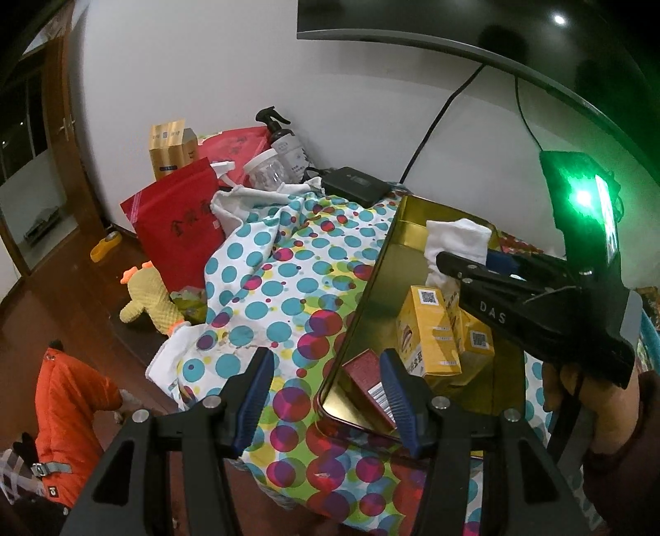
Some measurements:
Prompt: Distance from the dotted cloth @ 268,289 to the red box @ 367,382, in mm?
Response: ~156 mm

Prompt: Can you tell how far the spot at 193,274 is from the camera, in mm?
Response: ~344 mm

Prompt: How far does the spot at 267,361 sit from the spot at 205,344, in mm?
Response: ~149 mm

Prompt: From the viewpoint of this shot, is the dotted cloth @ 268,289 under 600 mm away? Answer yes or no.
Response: Yes

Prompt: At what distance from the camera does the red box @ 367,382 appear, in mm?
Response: ~168 mm

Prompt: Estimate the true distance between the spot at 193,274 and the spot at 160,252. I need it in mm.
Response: ~67 mm

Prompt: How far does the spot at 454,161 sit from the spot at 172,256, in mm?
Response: ~498 mm

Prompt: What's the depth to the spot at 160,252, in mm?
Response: ~287 mm

